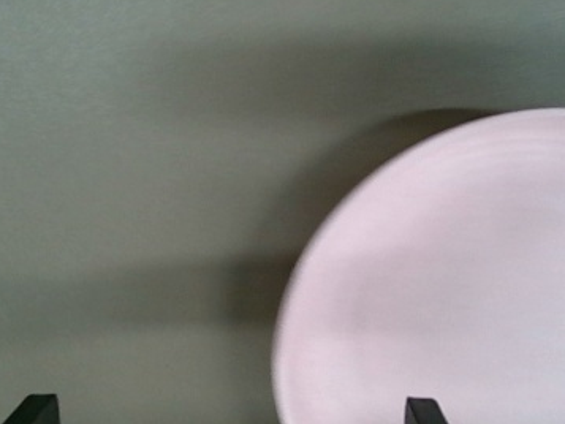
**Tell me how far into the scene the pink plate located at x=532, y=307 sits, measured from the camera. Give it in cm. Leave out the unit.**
26.4

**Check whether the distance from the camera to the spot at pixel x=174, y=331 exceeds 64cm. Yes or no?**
no

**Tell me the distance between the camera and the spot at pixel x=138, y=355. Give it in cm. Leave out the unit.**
25.8

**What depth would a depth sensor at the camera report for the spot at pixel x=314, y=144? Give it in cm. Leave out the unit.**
24.2

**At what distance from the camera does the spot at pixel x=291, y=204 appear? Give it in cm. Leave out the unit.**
24.8

